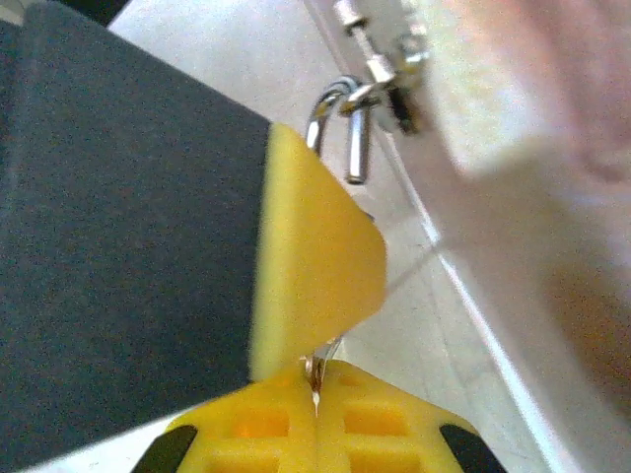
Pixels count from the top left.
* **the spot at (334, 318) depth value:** 6 centimetres
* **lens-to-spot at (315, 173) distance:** 6 centimetres
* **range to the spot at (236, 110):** 6 centimetres
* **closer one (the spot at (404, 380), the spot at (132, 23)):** the spot at (404, 380)
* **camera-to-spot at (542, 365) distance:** 11 centimetres
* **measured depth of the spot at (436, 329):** 12 centimetres
